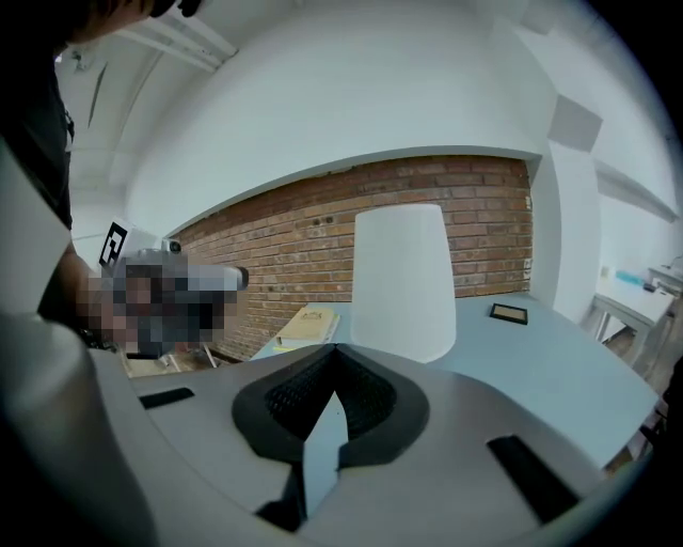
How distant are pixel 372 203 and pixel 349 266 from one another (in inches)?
12.90

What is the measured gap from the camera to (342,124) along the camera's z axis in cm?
54.5

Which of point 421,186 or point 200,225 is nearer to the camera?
point 421,186

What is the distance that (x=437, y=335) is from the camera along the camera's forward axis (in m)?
0.159

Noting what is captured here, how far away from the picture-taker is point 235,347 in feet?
4.276

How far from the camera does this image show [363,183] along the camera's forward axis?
2.314 ft

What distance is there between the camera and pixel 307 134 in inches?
23.18

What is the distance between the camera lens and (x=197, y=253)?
1.173 metres

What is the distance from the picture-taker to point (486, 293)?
0.645 metres

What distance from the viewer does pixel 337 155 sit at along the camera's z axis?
0.582 meters

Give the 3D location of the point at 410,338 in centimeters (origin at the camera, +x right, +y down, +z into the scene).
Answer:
(7.5, 7.5, 16.0)

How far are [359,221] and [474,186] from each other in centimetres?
76.4

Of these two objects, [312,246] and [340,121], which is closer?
[340,121]

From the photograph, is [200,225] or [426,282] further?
[200,225]

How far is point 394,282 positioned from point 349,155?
2.039 ft

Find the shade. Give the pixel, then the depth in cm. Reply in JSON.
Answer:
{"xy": [404, 282], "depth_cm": 16.2}

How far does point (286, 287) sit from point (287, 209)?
45.9 cm

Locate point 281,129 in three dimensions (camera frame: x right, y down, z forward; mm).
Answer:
(-290, -675, 611)
